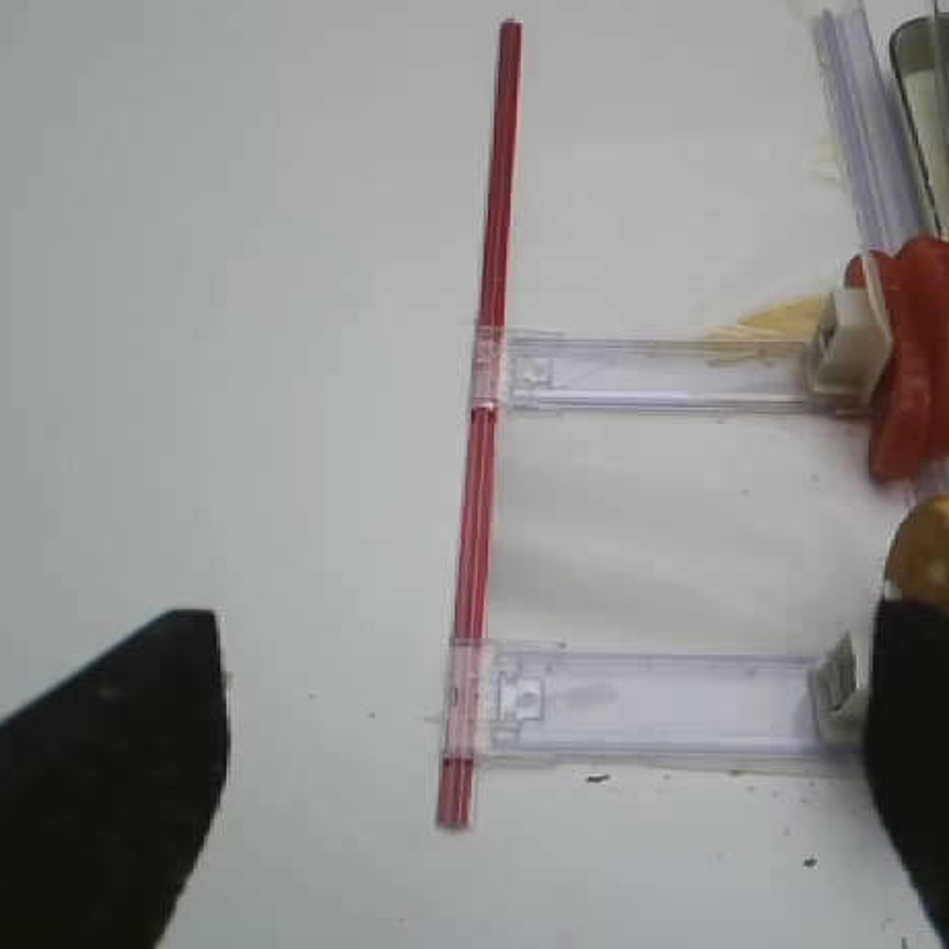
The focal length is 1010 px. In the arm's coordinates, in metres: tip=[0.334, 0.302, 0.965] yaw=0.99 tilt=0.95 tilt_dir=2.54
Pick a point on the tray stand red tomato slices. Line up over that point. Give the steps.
Tray stand red tomato slices: at (921, 361)
Spot straight below the gripper: (515, 929)
Gap right in the image ≈ 0.141 m
Gap up in the image ≈ 0.175 m
Image right, in the arm's axes = (cos(yaw), sin(yaw)) = (cos(0.99), sin(0.99)) = (0.549, 0.836)
Image up, in the arm's axes = (-sin(yaw), cos(yaw)) = (-0.836, 0.549)
Move = gap right · image right + gap up · image up = 0.141 · (0.549, 0.836) + 0.175 · (-0.836, 0.549) = (-0.069, 0.214) m
New position = tip + move = (0.334, 0.302) + (-0.069, 0.214) = (0.265, 0.516) m
Length of the move = √((-0.069)² + 0.214²) = 0.225 m
Lined up before the move (within 0.02 m)? 0.225 ≥ 0.02, so no
